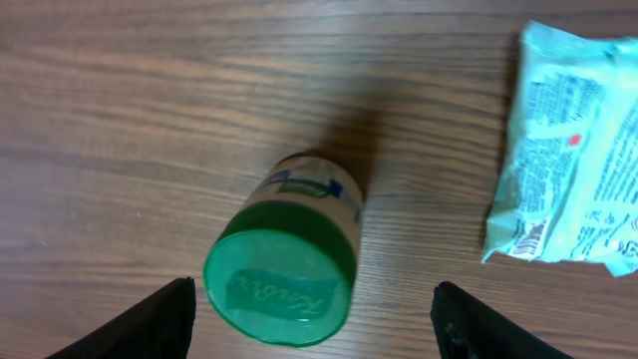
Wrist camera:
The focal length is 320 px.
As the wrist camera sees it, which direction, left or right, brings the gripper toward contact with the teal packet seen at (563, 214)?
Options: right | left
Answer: right
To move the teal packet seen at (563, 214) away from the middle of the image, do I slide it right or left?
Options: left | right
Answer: right
